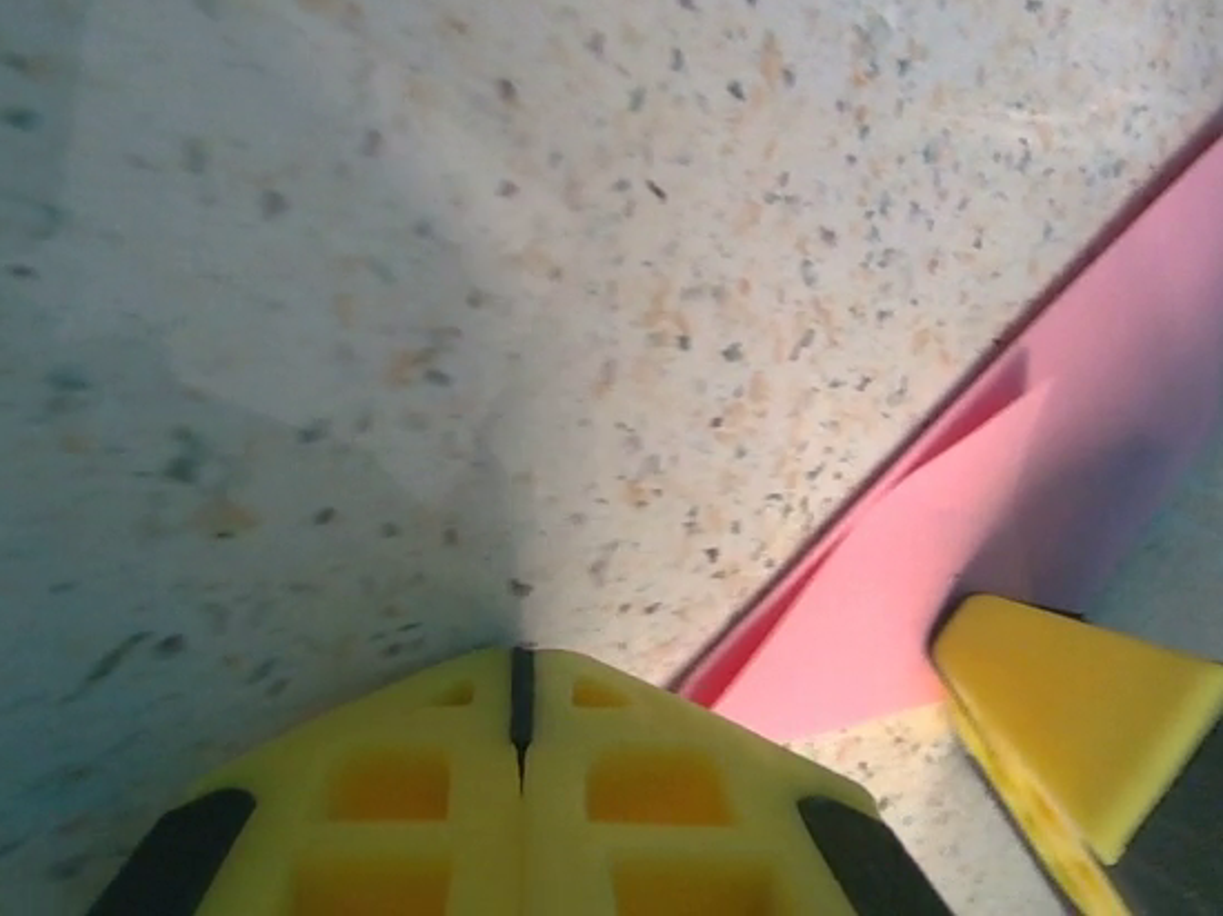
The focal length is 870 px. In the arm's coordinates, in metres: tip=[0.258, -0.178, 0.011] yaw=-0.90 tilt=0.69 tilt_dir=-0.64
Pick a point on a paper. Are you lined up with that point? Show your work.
Paper: pixel (1032, 483)
Spot straight below the gripper: (508, 687)
Gap right in the image: about 0.126 m
Gap up in the image: about -0.009 m, ignoring height (the point only appears above the landing spot because of the viewpoint)
Image right, in the arm's axes = (cos(yaw), sin(yaw)) = (cos(-0.90), sin(-0.90)) = (0.622, -0.783)
Image up, in the arm's axes = (-sin(yaw), cos(yaw)) = (0.783, 0.622)
Move = gap right * image right + gap up * image up = 0.126 * (0.622, -0.783) + (-0.009) * (0.783, 0.622) = (0.071, -0.104) m
New position = tip + move = (0.258, -0.178) + (0.071, -0.104) = (0.329, -0.282) m
Length of the move = sqrt(0.071^2 + (-0.104)^2) = 0.126 m
Lined up (within 0.02 m)? 0.126 >= 0.02, so no
